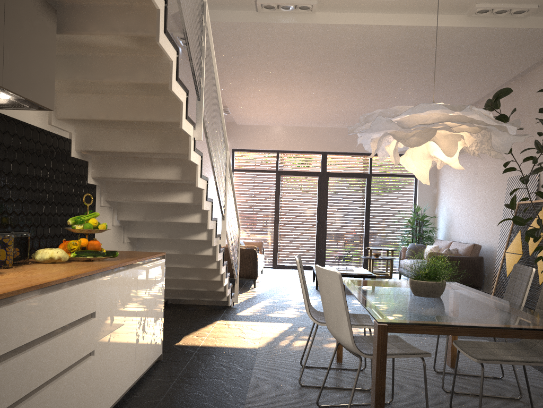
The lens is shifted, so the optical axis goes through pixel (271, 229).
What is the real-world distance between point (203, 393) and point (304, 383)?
0.74 meters

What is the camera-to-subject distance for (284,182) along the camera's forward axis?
458 inches

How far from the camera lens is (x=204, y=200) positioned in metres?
3.99

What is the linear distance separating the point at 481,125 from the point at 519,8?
115 inches

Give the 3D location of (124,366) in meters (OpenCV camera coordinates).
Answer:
(-0.93, 0.86, 2.97)

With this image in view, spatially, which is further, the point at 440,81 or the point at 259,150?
the point at 259,150

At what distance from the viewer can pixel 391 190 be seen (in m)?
11.5

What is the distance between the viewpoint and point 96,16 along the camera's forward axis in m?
2.54

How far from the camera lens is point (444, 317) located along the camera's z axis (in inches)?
94.8

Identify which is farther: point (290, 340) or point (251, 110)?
point (251, 110)

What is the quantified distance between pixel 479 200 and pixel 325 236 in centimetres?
384

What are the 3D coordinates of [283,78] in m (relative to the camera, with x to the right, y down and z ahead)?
(0.20, -2.38, 7.41)

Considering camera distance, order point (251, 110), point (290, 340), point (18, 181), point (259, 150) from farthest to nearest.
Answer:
point (259, 150)
point (251, 110)
point (290, 340)
point (18, 181)

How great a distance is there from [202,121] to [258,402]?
6.47ft

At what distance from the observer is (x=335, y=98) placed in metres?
8.47

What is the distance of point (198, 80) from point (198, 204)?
52.5 inches

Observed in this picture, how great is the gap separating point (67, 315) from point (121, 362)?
0.85m

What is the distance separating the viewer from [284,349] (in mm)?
4291

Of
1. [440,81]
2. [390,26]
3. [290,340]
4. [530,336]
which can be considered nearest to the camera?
[530,336]

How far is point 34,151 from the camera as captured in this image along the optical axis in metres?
2.92

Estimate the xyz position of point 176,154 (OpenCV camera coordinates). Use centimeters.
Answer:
(-71, -56, 348)

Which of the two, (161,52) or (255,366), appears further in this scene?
(255,366)

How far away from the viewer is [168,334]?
15.4 ft
